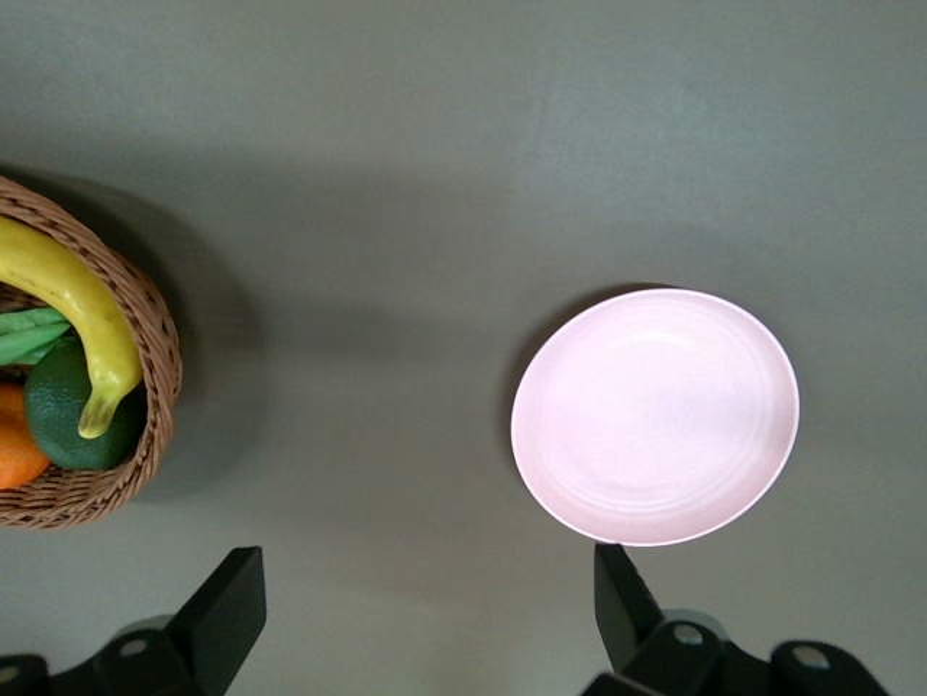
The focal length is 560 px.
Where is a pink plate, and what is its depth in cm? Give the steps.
Location: (655, 413)
Opposite edges: (513, 416), (797, 416)
Size in pixels = 797 - 513 = 284 px
Physical size ≈ 19.5 cm
Depth = focal length × physical size / size in pixels = 560 × 19.5 / 284 = 38.5 cm
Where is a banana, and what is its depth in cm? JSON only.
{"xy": [39, 267], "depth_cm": 34.1}
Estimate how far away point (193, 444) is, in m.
0.44
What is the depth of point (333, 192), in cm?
37.1
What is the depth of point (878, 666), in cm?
47.5
